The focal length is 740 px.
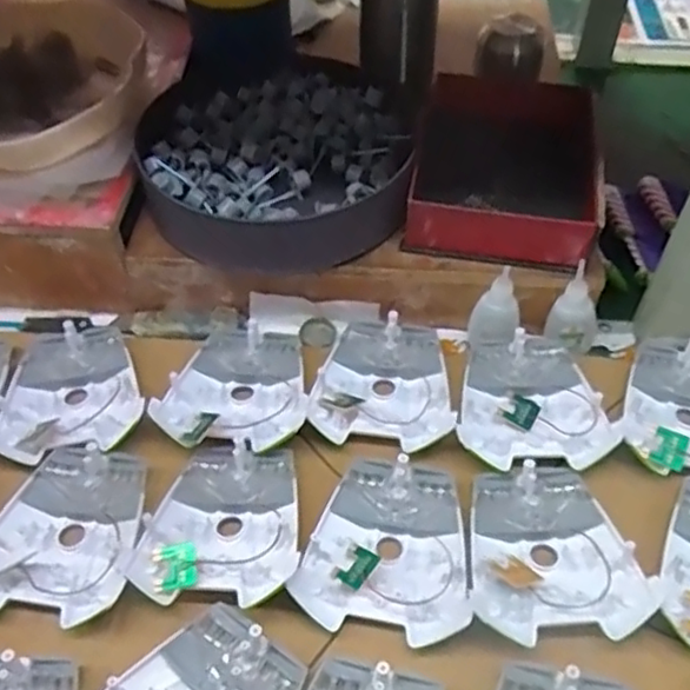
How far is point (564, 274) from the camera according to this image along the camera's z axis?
521 millimetres

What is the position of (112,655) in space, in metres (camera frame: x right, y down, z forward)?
(-0.129, 0.172, 0.409)

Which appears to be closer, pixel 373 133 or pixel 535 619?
pixel 535 619

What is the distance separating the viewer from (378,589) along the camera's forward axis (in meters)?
0.43

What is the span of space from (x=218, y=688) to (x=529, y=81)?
54.2cm

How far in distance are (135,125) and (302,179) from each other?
0.438 ft

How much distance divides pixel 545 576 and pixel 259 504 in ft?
0.58

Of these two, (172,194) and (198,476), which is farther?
(172,194)

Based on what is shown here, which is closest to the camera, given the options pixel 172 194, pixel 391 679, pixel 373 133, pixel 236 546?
pixel 391 679

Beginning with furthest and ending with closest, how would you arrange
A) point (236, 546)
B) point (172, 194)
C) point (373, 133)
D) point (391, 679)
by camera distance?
point (373, 133), point (172, 194), point (236, 546), point (391, 679)

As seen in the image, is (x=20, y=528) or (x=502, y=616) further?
(x=20, y=528)

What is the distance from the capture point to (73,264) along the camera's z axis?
1.803ft

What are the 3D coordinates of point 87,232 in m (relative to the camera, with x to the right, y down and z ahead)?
(-0.184, -0.080, 0.526)

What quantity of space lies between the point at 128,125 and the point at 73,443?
0.795ft

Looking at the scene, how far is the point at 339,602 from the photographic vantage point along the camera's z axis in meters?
0.42

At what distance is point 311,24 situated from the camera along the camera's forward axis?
0.75 m

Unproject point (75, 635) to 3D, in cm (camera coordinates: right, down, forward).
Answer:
(-15.1, 16.2, 41.3)

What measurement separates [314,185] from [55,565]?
0.32 m

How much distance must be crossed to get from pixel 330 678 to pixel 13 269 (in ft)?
1.23

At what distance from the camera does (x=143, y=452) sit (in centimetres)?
48.1

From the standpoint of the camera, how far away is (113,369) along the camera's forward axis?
535mm

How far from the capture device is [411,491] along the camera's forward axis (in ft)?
1.52

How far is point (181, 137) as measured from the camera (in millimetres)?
577
